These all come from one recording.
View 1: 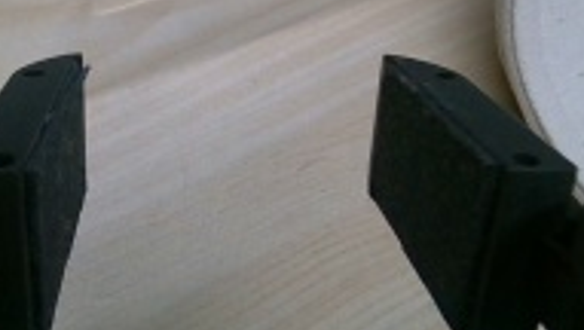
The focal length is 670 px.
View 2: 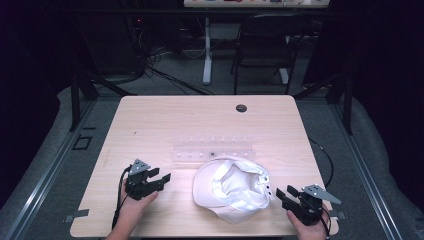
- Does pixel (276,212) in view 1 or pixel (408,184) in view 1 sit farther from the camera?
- pixel (276,212) in view 1
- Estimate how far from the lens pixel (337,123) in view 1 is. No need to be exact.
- 18 cm
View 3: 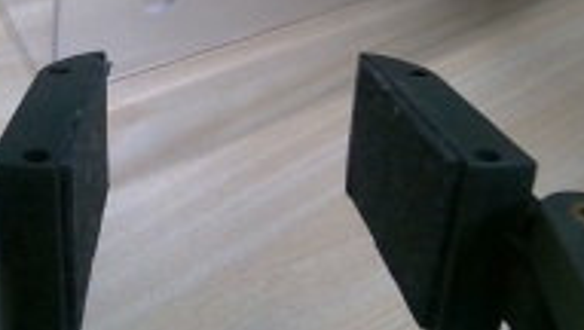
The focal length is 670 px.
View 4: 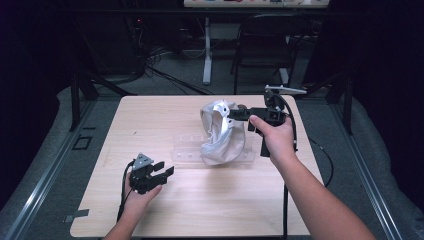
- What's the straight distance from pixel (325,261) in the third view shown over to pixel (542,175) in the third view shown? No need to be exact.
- 8 cm
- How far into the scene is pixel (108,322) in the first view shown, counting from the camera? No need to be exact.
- 13 cm
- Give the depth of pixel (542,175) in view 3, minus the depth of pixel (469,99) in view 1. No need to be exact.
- 12 cm
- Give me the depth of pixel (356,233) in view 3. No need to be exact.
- 18 cm
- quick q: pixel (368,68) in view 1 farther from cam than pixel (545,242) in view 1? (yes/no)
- yes
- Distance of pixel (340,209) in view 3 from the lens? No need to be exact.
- 18 cm
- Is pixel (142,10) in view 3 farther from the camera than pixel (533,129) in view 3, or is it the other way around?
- pixel (533,129) in view 3
